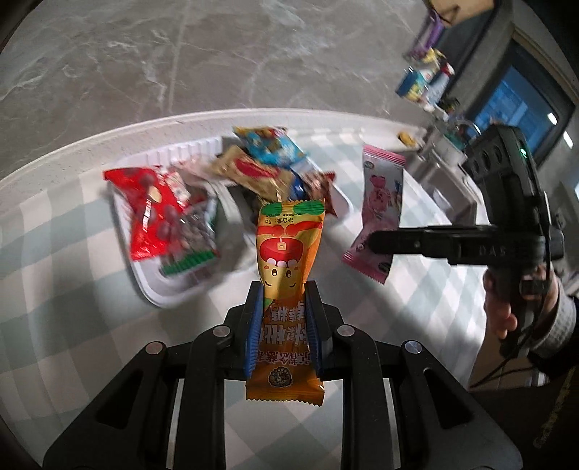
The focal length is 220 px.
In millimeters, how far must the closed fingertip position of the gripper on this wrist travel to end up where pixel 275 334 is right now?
30

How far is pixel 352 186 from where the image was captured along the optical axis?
392 mm

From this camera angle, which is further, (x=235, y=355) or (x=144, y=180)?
(x=144, y=180)

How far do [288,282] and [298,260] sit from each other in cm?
1.4

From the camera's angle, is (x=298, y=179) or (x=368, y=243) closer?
(x=368, y=243)

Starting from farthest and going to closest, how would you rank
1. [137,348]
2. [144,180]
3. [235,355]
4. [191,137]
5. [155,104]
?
[191,137] → [155,104] → [144,180] → [137,348] → [235,355]

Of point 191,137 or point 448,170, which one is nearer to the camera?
point 191,137

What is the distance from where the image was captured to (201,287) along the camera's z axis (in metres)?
0.174

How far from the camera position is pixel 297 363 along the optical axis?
0.099 meters

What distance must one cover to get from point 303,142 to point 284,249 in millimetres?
346

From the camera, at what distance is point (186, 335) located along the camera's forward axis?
168mm

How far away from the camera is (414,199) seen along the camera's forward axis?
0.468 meters

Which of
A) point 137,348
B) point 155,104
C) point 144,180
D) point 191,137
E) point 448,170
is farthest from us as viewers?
point 448,170

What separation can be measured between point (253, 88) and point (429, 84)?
0.913 meters

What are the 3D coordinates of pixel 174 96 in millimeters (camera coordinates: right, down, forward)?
(-140, -175, 227)

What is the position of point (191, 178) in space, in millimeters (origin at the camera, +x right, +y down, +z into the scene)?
(-107, -63, 242)

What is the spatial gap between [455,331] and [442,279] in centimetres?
10.6

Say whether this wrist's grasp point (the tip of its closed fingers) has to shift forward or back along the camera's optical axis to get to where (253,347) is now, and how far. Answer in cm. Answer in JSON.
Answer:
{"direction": "back", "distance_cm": 4.7}

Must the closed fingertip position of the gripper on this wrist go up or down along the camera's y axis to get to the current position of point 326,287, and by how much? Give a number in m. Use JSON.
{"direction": "down", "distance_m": 0.030}

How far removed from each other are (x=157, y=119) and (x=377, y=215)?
288 millimetres

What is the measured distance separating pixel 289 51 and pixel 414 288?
41.6 centimetres

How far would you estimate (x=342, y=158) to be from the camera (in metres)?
0.444

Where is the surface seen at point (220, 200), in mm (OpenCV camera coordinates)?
(-55, -27, 192)

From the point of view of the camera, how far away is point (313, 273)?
25.4 cm

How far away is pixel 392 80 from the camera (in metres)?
0.456

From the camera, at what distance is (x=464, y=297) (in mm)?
337

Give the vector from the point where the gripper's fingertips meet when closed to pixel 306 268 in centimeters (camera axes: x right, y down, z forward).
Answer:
(1.4, -1.4, -0.6)
